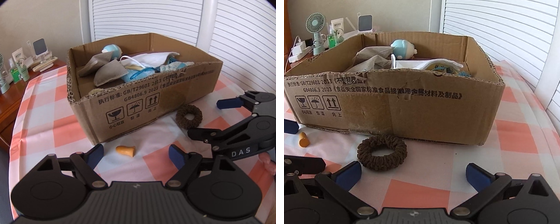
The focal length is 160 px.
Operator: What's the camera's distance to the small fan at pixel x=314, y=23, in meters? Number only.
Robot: 0.554
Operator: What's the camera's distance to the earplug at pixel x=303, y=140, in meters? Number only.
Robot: 0.155
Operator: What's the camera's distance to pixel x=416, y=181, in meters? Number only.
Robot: 0.138
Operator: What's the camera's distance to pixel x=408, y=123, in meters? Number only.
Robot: 0.156
